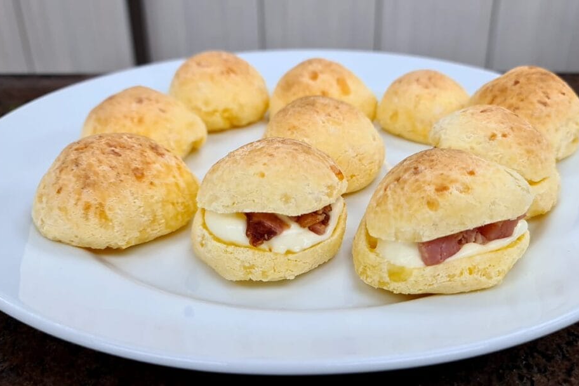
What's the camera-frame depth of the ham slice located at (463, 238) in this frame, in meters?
0.288 meters.
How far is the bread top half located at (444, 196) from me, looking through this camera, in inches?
11.0 inches.
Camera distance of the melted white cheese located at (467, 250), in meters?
0.286 meters.
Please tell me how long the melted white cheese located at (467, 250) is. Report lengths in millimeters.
50 millimeters.
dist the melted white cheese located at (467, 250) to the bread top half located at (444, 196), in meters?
0.022 meters.
